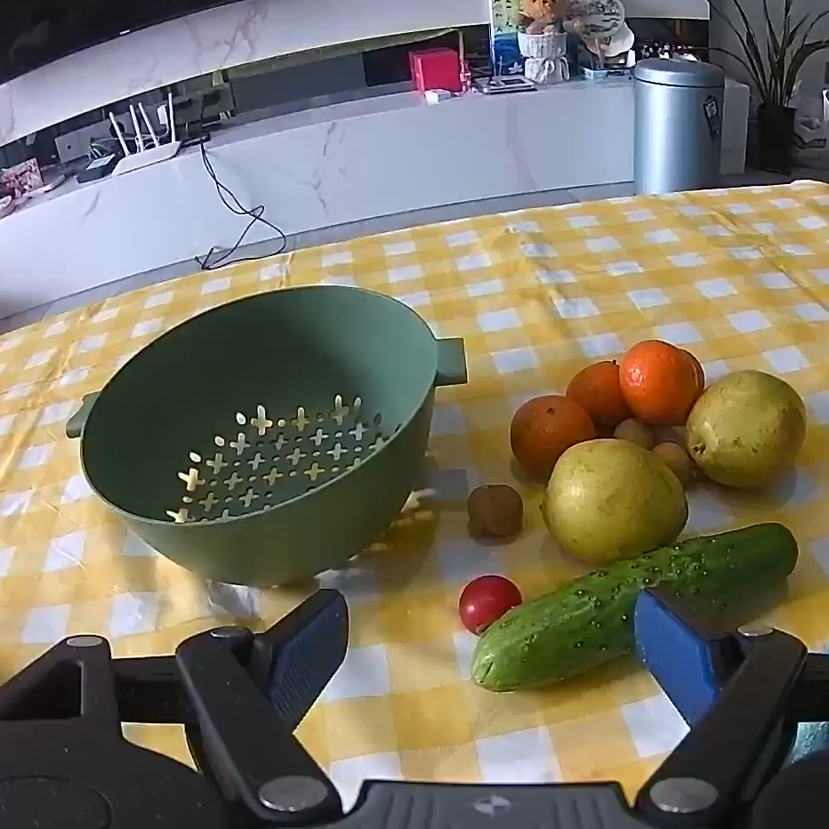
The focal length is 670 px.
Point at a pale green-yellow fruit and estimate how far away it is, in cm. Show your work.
Position in the image: (613, 501)
Edge pixels: (543, 515), (679, 481)
Apparent size = sqrt((679 - 543)**2 + (515 - 481)**2) = 140 px
Physical size ~ 6.4 cm
Depth = focal length * physical size / apparent size = 670 * 6.4 / 140 = 30.6 cm
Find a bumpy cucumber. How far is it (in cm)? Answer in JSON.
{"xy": [554, 637], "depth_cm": 25.4}
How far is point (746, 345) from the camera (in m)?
0.460
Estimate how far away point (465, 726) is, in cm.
26.3
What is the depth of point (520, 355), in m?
0.470
